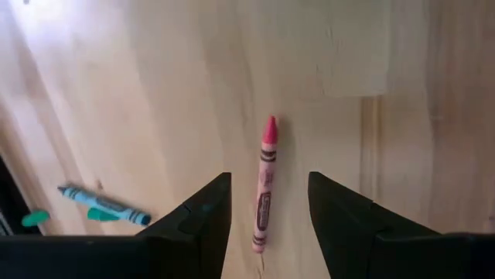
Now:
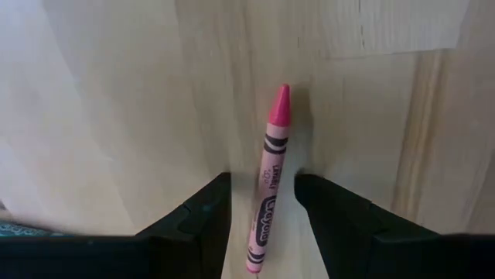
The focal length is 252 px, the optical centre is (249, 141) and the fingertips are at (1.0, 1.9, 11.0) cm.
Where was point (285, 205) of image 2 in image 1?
[280, 198]
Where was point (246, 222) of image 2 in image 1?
[251, 208]
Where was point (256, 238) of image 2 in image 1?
[257, 224]
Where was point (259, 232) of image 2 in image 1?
[259, 220]
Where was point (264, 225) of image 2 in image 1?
[262, 214]
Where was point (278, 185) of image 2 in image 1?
[271, 184]
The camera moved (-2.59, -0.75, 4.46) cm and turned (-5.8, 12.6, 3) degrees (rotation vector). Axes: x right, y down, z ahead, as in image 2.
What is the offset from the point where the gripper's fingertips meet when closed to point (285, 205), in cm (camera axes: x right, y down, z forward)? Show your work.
In image 1: (280, 198)
Lens distortion: small
With the camera's turn undone = (280, 198) rotated by (5.8, -12.6, -3) degrees = (226, 171)
Parallax in x = 226 - 285 = -59 px
Pixels from centre = 226 - 249 = -23 px
Depth = (focal length * move right - pixels from centre * move ahead) / parallax = (252 * (-2.59) - (-23) * 4.46) / (-59) = (-652.68 - (-102.58)) / (-59) = -550.1 / (-59) = 9.3 cm
Right of the camera = (x - centre x) * depth / focal length = (285 - 249) * 9.3 / 252 = 1.3 cm
Down from the camera = (y - centre y) * depth / focal length = (205 - 141) * 9.3 / 252 = 2.4 cm
From the fingertips = (right, down, depth) - fingertips = (1.3, 2.4, 9.3) - (1.0, 1.9, 11.0) = (0.3, 0.5, -1.7) cm
Between the fingers? yes
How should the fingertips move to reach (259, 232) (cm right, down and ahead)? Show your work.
In image 1: (259, 220)
Lens distortion: small
With the camera's turn undone = (259, 220) rotated by (5.8, -12.6, -3) degrees = (207, 194)
Parallax in x = 207 - 259 = -52 px
Pixels from centre = 207 - 249 = -42 px
Depth = (focal length * move right - pixels from centre * move ahead) / parallax = (252 * (-2.59) - (-42) * 4.46) / (-52) = (-652.68 - (-187.32)) / (-52) = -465.36 / (-52) = 8.9 cm
Right of the camera = (x - centre x) * depth / focal length = (259 - 249) * 8.9 / 252 = 0.4 cm
Down from the camera = (y - centre y) * depth / focal length = (232 - 141) * 8.9 / 252 = 3.2 cm
From the fingertips = (right, down, depth) - fingertips = (0.4, 3.2, 8.9) - (1.0, 1.9, 11.0) = (-0.6, 1.3, -2.1) cm
Between the fingers? yes
